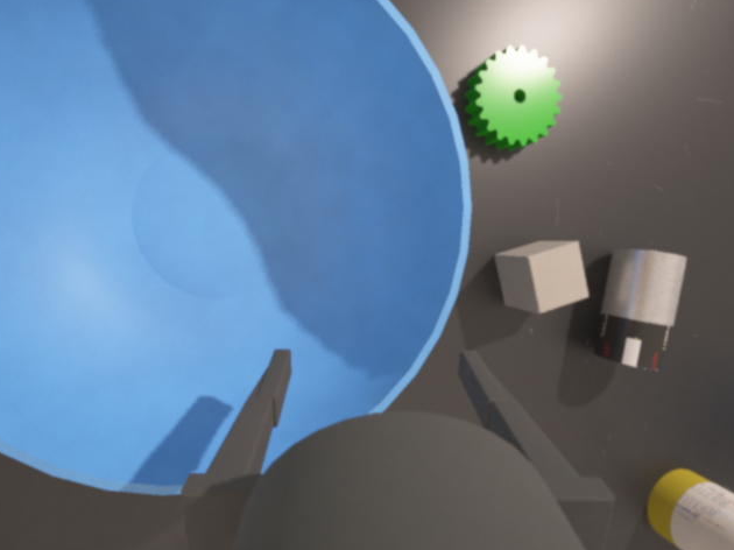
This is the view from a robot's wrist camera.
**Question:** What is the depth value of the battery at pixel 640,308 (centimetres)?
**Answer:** It's 22.0 cm away.

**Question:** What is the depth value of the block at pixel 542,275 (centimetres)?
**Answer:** It's 20.3 cm away.

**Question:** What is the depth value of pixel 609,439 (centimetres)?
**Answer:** It's 25.8 cm away.

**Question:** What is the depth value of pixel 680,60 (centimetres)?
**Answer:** It's 24.9 cm away.

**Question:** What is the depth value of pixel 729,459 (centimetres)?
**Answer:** It's 28.6 cm away.

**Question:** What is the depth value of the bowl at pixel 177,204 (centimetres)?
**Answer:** It's 17.9 cm away.

